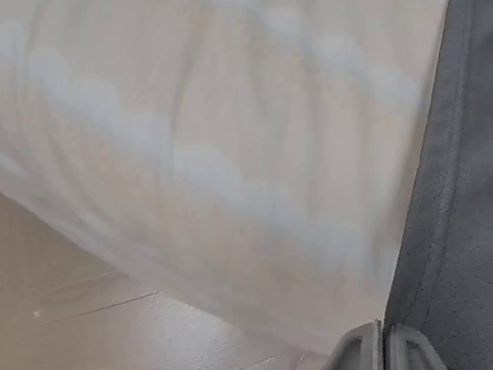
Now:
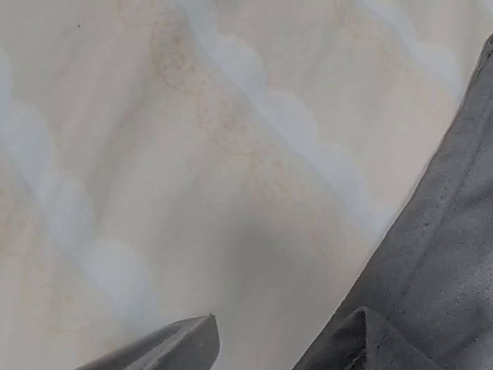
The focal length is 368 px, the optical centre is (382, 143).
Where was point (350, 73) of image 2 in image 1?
out of view
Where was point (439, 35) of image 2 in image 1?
out of view
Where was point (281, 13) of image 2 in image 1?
out of view
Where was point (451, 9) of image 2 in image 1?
out of view
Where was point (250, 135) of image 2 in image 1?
out of view
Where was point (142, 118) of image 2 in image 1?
out of view
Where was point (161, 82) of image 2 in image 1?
out of view
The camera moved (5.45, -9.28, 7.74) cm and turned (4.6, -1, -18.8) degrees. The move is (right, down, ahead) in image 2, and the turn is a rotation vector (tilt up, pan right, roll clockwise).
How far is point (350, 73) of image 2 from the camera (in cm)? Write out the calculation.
Same point in image 1: out of view, so can't triangulate
Depth by eye ≈ 15.2 cm
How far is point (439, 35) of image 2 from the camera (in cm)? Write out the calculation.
Same point in image 1: out of view, so can't triangulate
Depth by eye ≈ 18.5 cm
